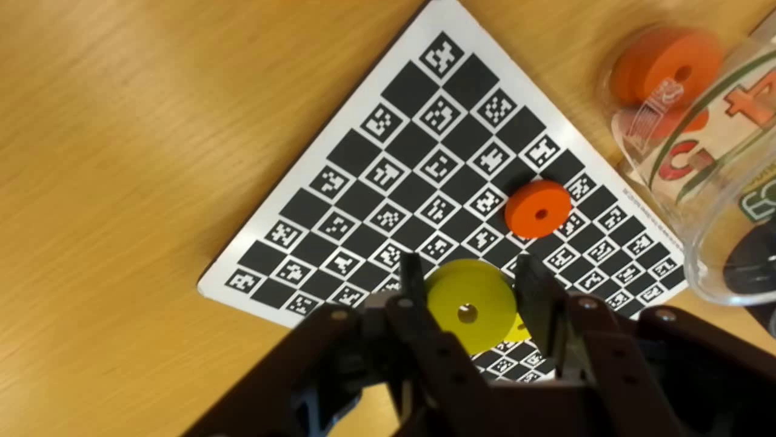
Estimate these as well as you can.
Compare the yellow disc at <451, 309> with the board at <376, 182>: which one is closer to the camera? The yellow disc
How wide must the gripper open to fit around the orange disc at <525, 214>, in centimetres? 3.7 centimetres
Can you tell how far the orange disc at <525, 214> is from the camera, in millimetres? 246 millimetres
